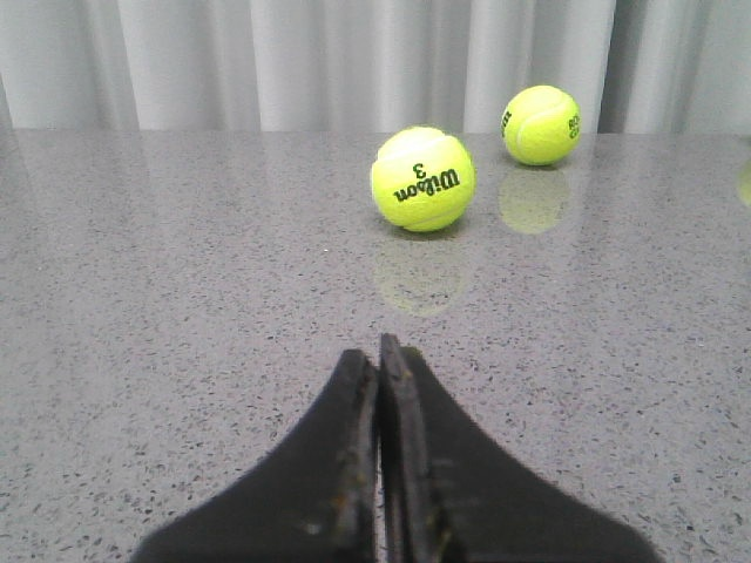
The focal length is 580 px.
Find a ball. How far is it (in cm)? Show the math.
Location: (424, 169)
Opposite edges: (423, 127), (423, 231)
Apparent size = 231 − 127 = 104 px
Actual size ≈ 6.5 cm
Distance from the camera = focal length × actual size / apparent size = 580 × 6.5 / 104 = 36.2 cm
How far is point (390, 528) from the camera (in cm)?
10.1
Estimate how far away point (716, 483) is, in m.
0.190
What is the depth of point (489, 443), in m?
0.078
